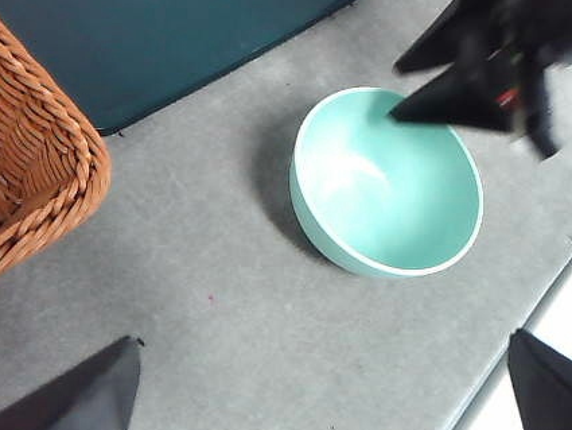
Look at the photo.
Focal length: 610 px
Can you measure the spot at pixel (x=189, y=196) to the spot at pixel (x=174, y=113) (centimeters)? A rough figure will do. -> about 6 centimetres
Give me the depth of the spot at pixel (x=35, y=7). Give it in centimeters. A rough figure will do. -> about 38 centimetres
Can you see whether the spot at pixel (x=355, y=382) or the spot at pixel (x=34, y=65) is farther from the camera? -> the spot at pixel (x=355, y=382)
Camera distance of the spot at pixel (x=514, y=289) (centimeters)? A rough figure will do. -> about 42 centimetres
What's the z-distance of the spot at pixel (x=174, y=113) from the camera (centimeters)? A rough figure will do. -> about 38 centimetres
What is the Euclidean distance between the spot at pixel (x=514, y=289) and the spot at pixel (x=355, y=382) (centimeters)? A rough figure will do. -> about 14 centimetres
